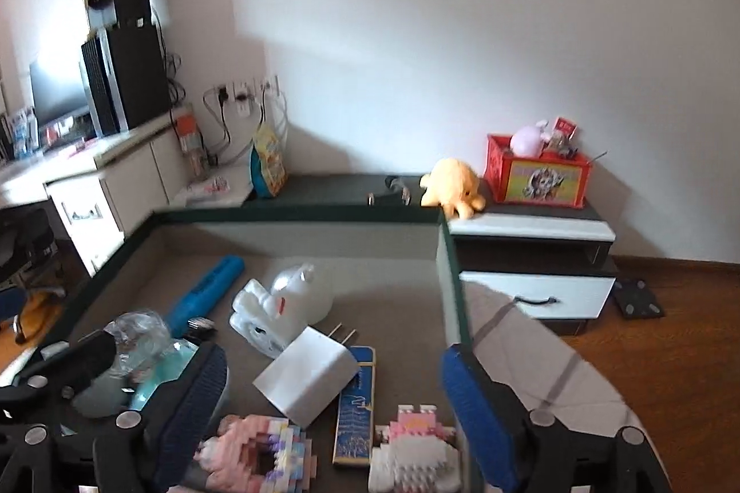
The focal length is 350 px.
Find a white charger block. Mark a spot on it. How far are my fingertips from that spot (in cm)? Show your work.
Where the fingertips would meet: at (335, 355), depth ≈ 12.9 cm
White charger block: at (315, 366), depth ≈ 18.2 cm
Forward = object depth - fingertip depth = 18.2 - 12.9 = 5.3 cm
Right of the fingertips ≈ -1.0 cm
Down from the fingertips ≈ 2.1 cm
Distance = sqrt(forward^2 + right^2 + down^2) = sqrt(5.3^2 + (-1.0)^2 + 2.1^2) = 5.8 cm
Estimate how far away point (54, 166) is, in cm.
85.6
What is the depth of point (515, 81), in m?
0.951
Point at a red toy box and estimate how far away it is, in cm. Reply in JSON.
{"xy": [546, 180], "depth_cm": 92.5}
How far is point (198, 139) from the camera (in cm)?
118.0
